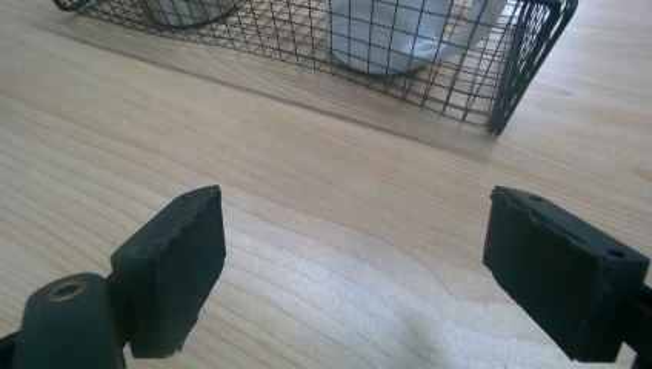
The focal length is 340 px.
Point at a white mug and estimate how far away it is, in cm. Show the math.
Location: (386, 33)
Edges: (329, 36), (483, 36)
Size in the image = 483 − 329 = 154 px
True size ≈ 9.4 cm
Distance from the camera = focal length × true size / size in the image = 340 × 9.4 / 154 = 20.8 cm
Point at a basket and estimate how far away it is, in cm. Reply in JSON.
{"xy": [408, 57], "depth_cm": 20.8}
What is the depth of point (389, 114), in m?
0.21
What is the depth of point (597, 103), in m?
0.21
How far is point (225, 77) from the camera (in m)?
0.24
